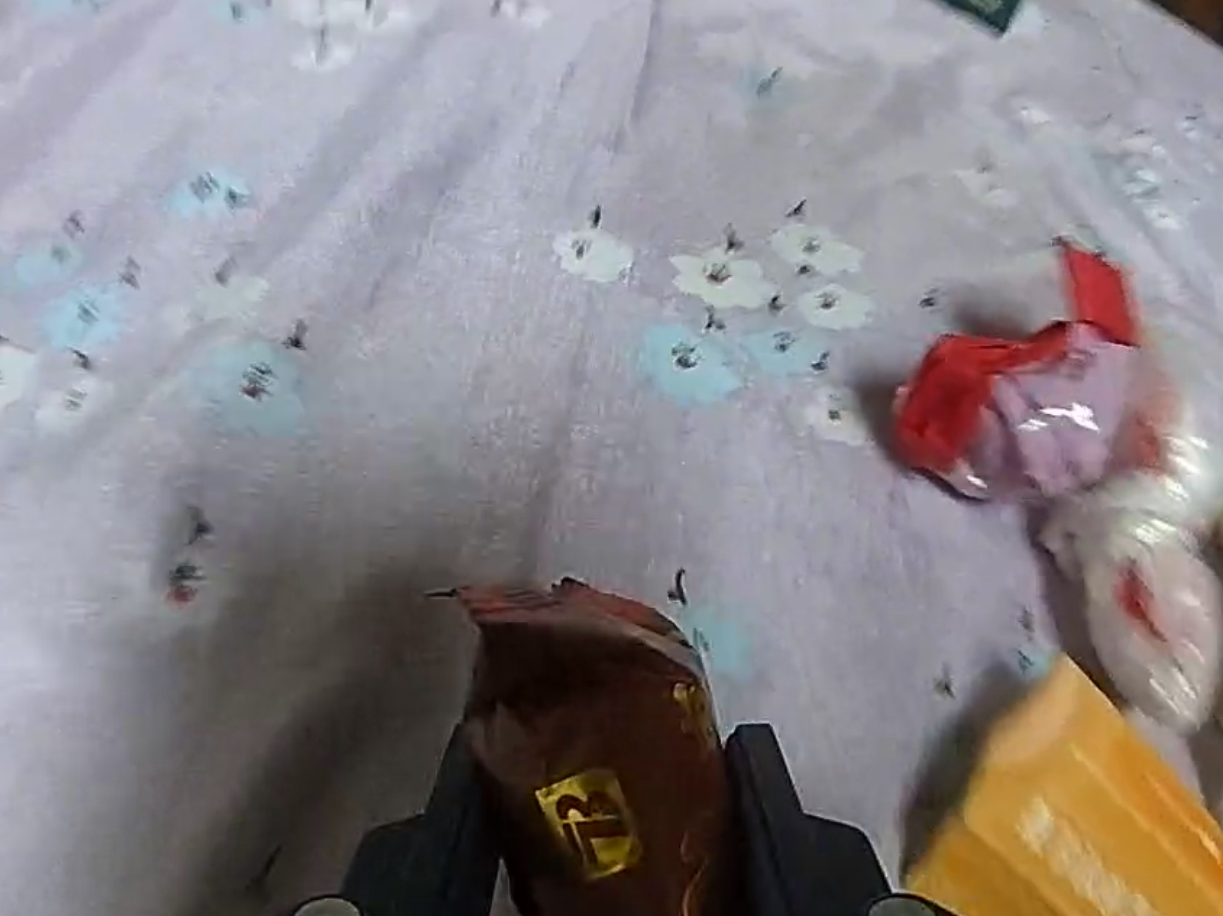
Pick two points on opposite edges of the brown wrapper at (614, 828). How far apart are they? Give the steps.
Actual size ≈ 2.8 cm
Opposite edges: (501, 854), (730, 803)
Apparent size = √((730 − 501)² + (854 − 803)²) = 235 px
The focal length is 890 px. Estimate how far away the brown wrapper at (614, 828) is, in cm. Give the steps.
Distance from the camera = focal length × actual size ÷ apparent size = 890 × 2.8 ÷ 235 = 10.6 cm
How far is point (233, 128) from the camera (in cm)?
22.0
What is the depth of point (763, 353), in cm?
21.8
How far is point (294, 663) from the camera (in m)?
0.154
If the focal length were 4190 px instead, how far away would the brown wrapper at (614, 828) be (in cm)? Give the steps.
Distance from the camera = focal length × actual size ÷ apparent size = 4190 × 2.8 ÷ 235 = 49.9 cm
